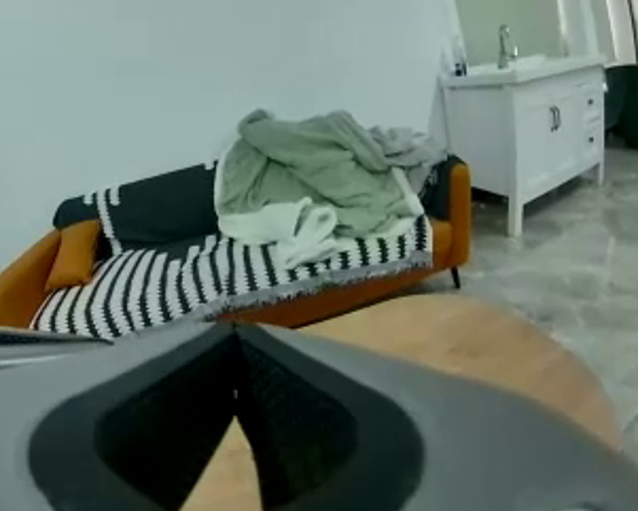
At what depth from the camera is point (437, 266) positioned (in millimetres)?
1161

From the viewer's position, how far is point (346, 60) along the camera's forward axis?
138.9 centimetres

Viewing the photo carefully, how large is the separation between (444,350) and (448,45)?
67.58 inches

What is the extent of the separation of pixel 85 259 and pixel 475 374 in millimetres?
1218

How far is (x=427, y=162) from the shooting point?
3.645 feet

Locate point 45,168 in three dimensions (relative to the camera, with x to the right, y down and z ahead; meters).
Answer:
(-1.219, -0.331, 1.086)

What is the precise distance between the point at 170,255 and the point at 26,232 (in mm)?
837

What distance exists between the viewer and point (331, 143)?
3.873ft

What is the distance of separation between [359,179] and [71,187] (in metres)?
1.267

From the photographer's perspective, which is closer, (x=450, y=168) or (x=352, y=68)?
(x=450, y=168)

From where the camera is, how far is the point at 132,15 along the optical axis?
0.954 metres

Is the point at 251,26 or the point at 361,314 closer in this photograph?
the point at 361,314

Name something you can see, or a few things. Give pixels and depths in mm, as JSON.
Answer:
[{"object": "white cabinet", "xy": [526, 141], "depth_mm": 1407}]

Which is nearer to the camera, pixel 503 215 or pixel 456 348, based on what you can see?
pixel 456 348

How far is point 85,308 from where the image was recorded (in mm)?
869

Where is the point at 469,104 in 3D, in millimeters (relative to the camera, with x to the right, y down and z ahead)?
(801, -712, 1523)

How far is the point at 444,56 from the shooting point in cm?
157.6

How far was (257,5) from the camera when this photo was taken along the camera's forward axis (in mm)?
1135
